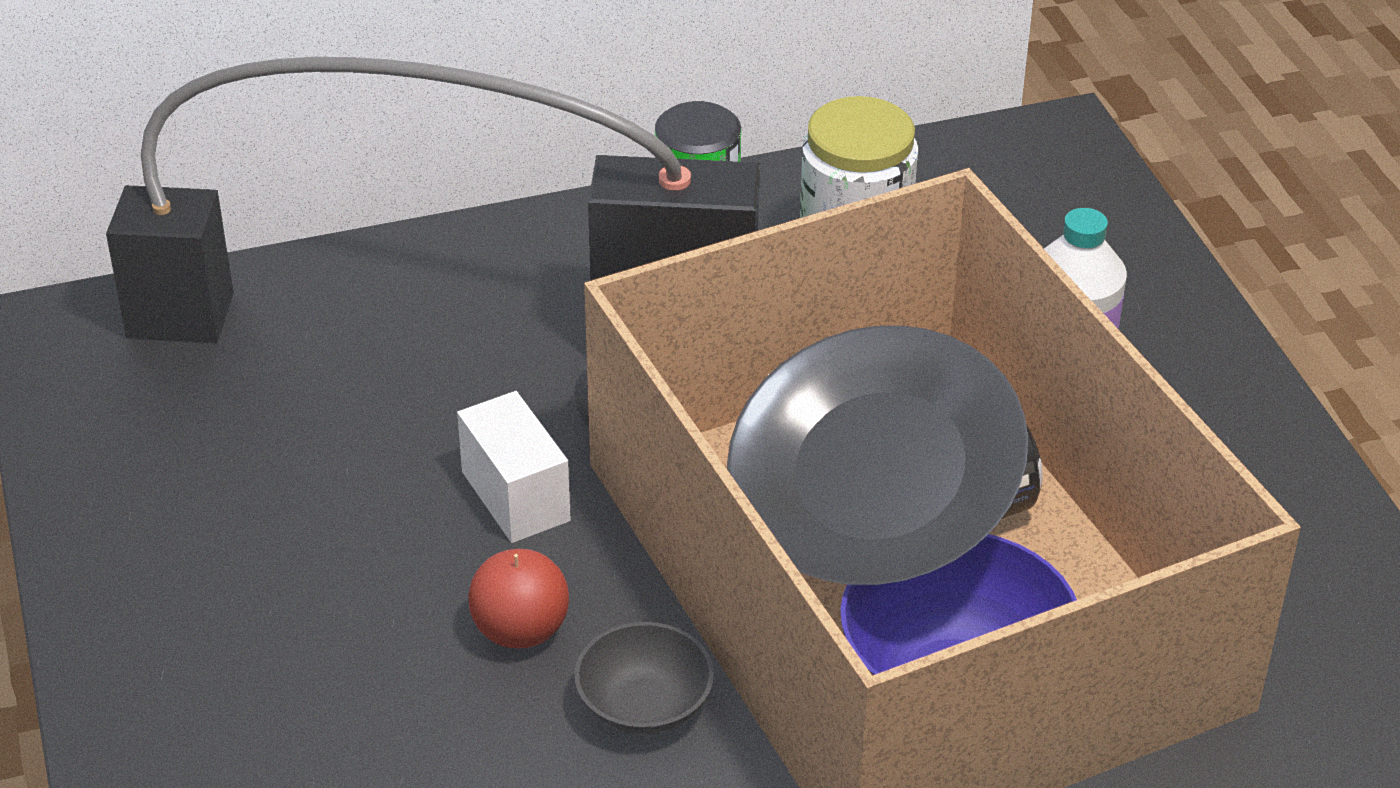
Prompt: Can you tell me whether pixel <106, 56> or the block near <514, 466> is closer to the camera? Answer in a sentence.
Response: Between the block near <514, 466> and pixel <106, 56>, the nearer to the camera turns out to be the block near <514, 466>.

Prompt: is pixel <710, 559> closer than 71 cm to the camera
Response: No

Prompt: How far away does the bowl near <644, 677> sit from the point where this was shot? Answer in a sentence.
Response: In this image, the depth of the bowl near <644, 677> is roughly 167 cm.

